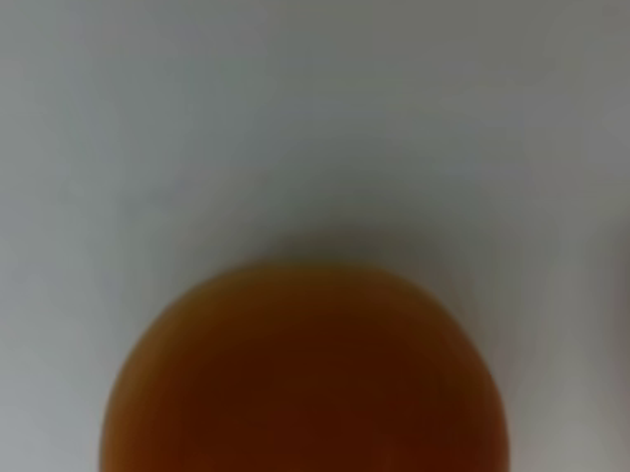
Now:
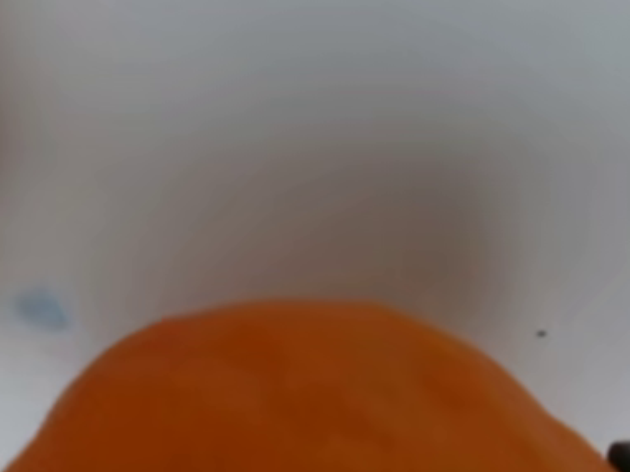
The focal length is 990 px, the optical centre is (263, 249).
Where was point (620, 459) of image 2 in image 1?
on the gripper
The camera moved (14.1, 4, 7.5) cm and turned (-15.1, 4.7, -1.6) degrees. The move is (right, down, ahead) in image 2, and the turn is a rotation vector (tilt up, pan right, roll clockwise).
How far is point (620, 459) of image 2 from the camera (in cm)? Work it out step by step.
In image 1: it moves with the camera, so can't triangulate
Depth by eye ≈ 11.3 cm
